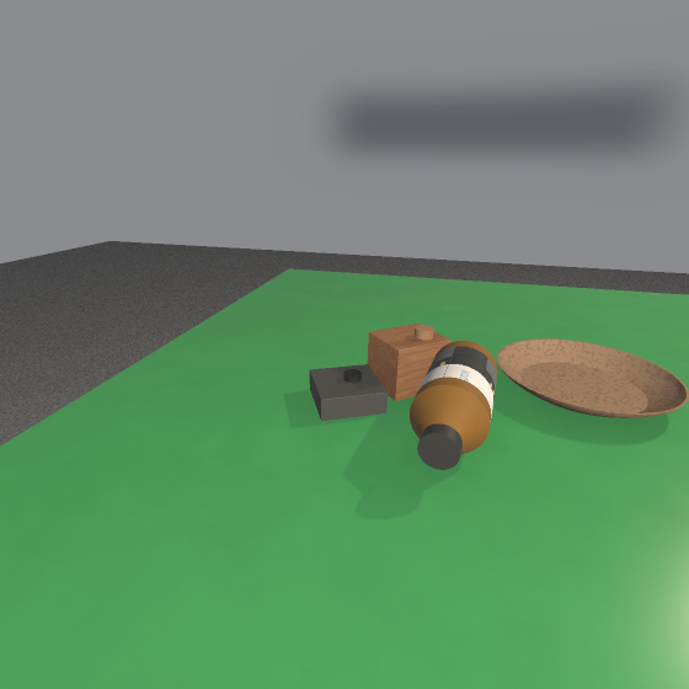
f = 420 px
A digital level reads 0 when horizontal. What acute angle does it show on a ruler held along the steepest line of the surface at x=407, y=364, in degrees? 90°.
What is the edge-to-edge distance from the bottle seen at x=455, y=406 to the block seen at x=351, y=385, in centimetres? 3.0 centimeters.
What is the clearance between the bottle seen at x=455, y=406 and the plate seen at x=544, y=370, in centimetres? 2.4 centimeters.
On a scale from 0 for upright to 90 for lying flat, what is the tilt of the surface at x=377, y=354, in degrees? 0°.
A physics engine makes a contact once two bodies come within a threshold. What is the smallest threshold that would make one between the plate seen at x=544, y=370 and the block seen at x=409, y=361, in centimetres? 5.7 centimeters.
